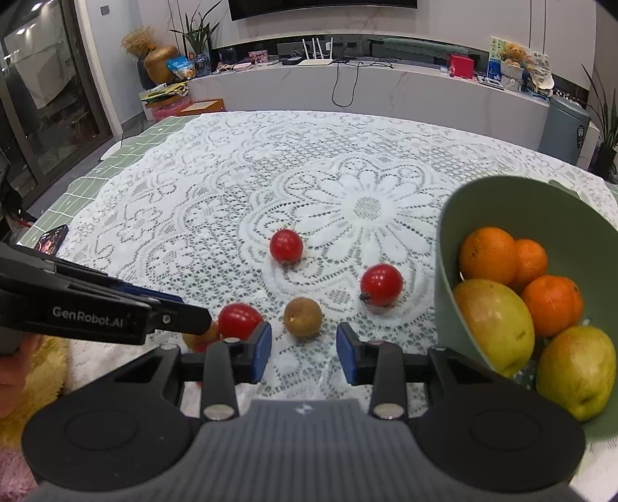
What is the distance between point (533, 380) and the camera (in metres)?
0.145

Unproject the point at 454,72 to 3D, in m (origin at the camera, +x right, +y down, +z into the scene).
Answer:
(0.836, -1.042, 1.204)

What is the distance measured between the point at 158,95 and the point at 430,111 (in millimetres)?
1861

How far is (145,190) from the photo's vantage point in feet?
1.233

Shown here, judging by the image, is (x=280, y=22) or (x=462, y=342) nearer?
(x=462, y=342)

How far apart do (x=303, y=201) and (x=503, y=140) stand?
5.210ft

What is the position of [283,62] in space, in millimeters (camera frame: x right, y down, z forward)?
(-133, -1274, 1555)

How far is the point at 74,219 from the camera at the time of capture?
36.5cm

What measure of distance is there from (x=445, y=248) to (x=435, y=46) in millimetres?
1824

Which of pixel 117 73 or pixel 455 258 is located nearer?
pixel 455 258

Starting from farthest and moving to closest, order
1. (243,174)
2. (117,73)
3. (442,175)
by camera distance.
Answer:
(117,73) → (243,174) → (442,175)

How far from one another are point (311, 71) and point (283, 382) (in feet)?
5.689

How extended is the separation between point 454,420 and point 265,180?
33.8 cm

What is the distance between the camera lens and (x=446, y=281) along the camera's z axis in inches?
4.66

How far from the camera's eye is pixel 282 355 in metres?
0.192

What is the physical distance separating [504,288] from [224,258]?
0.737ft

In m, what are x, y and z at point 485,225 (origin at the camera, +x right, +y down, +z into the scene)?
(0.139, -0.026, 0.189)

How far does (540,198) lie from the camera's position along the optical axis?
173 millimetres

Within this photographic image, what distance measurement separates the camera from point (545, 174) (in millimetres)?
320

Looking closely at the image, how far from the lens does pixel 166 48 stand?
5.451 feet

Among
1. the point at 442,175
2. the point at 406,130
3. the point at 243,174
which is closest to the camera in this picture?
the point at 442,175

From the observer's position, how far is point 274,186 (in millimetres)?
333

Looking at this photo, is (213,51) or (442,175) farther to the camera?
(213,51)
